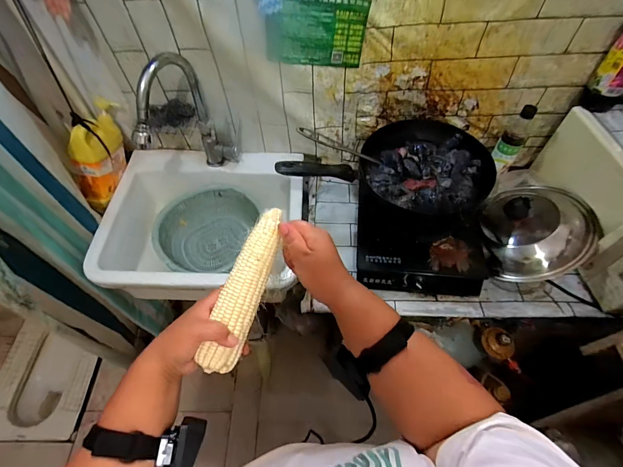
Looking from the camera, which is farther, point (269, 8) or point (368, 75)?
point (368, 75)

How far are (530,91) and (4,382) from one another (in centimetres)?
200.9

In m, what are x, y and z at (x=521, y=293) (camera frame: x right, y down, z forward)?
(0.477, 0.136, 0.755)

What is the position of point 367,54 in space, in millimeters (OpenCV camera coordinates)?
(123, -389, 724)

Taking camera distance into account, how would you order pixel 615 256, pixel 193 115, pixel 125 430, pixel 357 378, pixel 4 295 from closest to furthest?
1. pixel 125 430
2. pixel 357 378
3. pixel 4 295
4. pixel 615 256
5. pixel 193 115

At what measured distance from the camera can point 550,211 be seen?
0.754 metres

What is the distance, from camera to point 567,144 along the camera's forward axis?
786 millimetres

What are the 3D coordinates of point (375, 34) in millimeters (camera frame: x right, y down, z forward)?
(134, -414, 694)

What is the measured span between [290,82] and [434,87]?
1.110 ft

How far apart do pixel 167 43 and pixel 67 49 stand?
22.4cm

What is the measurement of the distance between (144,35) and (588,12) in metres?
0.901

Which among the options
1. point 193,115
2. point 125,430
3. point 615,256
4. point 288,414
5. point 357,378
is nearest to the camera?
point 125,430

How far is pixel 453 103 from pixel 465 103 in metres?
0.027

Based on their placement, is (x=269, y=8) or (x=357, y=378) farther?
(x=269, y=8)

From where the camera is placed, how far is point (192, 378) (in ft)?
4.342

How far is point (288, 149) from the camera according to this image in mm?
937

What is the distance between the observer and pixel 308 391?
134.7 centimetres

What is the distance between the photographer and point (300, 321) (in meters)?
1.182

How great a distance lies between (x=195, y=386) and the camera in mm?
1316

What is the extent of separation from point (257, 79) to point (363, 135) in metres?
0.297

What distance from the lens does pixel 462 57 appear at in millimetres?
730

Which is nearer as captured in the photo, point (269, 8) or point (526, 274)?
point (269, 8)

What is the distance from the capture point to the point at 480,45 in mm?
709
